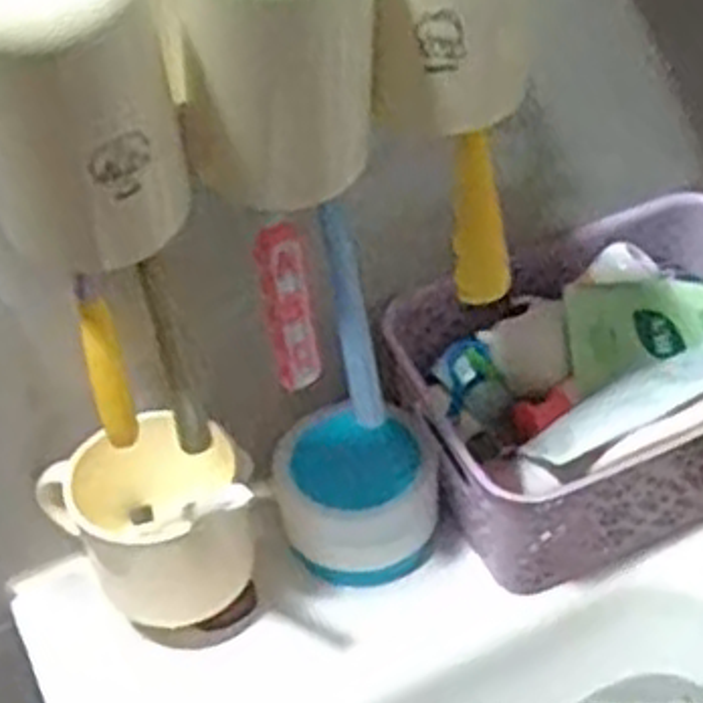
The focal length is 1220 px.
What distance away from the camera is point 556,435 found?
0.644m

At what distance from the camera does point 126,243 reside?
43.2 centimetres

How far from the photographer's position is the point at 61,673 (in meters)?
0.748

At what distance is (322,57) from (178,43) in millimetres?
48

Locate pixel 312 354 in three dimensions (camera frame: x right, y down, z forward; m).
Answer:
(-0.017, 0.001, 0.523)

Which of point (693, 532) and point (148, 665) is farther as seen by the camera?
point (148, 665)

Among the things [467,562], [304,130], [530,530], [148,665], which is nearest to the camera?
[304,130]

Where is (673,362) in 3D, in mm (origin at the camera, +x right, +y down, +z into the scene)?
(178, 6, 670)

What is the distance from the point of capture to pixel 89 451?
2.065 feet

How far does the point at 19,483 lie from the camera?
64.3 cm

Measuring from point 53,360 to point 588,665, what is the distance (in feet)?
1.113

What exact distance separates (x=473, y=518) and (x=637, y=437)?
97 mm

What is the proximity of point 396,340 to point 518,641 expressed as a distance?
7.29 inches

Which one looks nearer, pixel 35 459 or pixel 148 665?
pixel 35 459

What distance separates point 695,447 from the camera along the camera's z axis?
0.635 meters

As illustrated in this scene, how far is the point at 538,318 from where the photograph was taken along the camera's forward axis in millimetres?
686

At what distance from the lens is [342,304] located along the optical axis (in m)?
0.521

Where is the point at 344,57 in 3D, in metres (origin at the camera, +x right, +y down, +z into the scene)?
(-0.002, -0.101, 0.428)

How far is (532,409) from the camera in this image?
67.8cm

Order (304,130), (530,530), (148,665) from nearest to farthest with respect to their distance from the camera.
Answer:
(304,130), (530,530), (148,665)

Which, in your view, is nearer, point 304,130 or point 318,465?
point 304,130

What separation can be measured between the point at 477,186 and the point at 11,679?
1.447 feet

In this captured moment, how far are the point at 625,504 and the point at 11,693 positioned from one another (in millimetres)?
393
